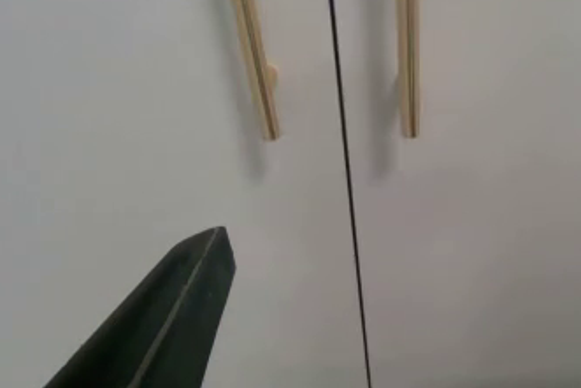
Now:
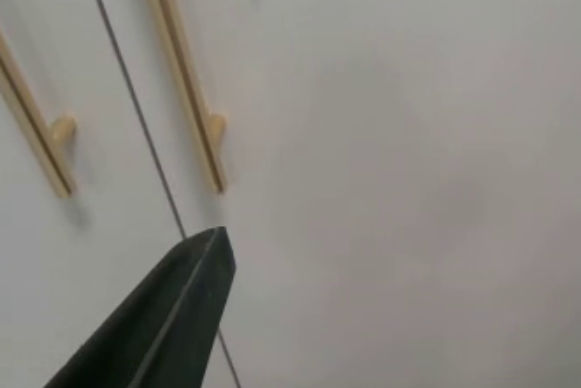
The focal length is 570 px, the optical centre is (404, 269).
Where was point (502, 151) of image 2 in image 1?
out of view
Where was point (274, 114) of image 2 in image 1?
[482, 62]
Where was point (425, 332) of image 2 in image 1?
[560, 279]
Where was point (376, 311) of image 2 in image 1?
[521, 257]
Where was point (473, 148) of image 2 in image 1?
out of view
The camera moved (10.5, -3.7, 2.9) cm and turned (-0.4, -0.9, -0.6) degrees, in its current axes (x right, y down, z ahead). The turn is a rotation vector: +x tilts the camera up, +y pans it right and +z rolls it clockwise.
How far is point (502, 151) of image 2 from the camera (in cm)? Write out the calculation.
Match in image 1: out of view, so can't triangulate
Estimated depth ≈ 27.9 cm
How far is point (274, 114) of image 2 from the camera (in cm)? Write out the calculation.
Match in image 1: (482, 62)
Lens distortion: small
With the camera's turn undone = (482, 62) rotated by (0.4, 0.9, 0.6) degrees = (494, 58)
Shift in x = 494 - 274 = 220 px
Pixels from centre = 494 - 404 = 90 px
Depth = (focal length * move right - pixels from centre * move ahead) / shift = (570 * 10.5 - 90 * 2.9) / 220 = (5985 - 261) / 220 = 5724 / 220 = 26.0 cm
